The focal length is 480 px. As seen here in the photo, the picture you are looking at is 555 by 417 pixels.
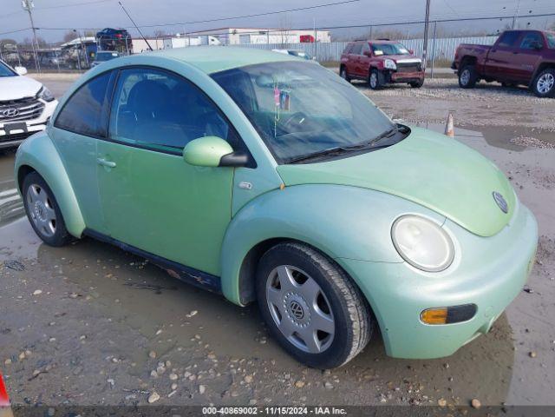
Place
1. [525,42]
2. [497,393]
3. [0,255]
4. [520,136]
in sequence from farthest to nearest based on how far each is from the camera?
[525,42] > [520,136] > [0,255] > [497,393]

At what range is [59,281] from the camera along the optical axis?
3.87m

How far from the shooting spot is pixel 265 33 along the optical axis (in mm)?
33250

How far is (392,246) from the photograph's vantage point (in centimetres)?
226

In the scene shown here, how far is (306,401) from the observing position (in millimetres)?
2492

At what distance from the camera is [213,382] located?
104 inches

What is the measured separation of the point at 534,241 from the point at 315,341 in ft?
4.51

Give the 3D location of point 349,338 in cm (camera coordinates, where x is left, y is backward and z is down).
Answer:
(-37, -243, 66)

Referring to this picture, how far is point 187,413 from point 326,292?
3.11ft

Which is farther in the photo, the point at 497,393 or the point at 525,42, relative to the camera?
the point at 525,42

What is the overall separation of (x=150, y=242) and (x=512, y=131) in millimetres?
8147

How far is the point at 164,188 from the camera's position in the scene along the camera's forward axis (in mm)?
3119

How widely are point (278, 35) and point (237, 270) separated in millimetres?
34192

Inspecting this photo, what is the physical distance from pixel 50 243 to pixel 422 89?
15578 mm

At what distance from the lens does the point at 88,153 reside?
3.65 meters

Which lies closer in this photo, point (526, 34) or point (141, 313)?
point (141, 313)

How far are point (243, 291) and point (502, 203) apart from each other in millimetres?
1609

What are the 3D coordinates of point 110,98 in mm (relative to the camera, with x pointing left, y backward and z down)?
(1242, -3535, -816)

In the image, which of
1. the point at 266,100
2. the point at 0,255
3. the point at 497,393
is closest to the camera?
the point at 497,393

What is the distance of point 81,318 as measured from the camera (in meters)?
3.33

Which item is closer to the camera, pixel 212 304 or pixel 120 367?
pixel 120 367

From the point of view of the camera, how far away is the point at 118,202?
349cm

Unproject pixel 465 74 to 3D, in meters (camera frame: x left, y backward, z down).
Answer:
(-6.49, -16.42, -4.63)
